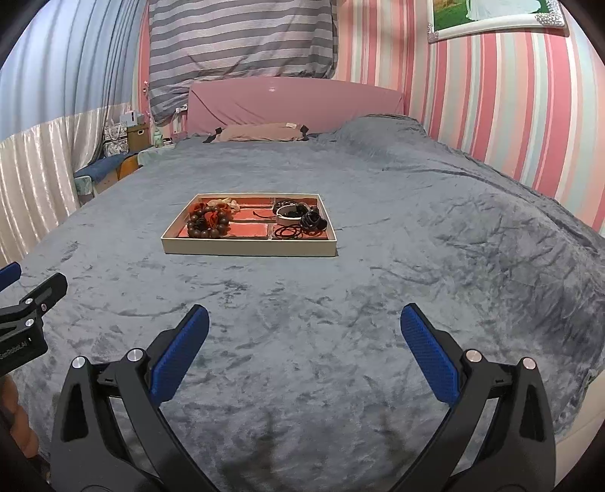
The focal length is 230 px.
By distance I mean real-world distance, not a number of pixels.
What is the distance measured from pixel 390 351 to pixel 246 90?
213.1cm

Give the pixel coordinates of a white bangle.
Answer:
[284,219]

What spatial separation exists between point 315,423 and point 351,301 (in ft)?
0.624

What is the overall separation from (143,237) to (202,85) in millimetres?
1914

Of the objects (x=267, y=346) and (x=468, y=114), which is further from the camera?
(x=468, y=114)

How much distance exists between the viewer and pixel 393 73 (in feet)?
5.634

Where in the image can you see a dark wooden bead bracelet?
(207,225)

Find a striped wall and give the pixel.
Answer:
[511,114]

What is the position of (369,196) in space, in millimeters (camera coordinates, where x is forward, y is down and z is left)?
(700, -137, -209)

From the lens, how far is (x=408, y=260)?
417 millimetres

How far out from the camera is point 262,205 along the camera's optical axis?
1.990ft

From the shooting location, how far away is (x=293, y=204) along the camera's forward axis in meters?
0.538

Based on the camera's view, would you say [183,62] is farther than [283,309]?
Yes

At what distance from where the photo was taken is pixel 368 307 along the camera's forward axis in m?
0.327

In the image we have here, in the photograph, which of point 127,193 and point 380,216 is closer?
point 380,216

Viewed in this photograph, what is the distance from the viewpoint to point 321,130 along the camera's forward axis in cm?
186.0

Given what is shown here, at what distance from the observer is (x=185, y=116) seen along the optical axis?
71.33 inches

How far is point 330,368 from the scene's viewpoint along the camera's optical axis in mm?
243

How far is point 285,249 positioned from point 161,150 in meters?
1.948

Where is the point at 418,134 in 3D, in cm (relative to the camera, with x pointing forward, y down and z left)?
(143.7, -77.8, -84.9)
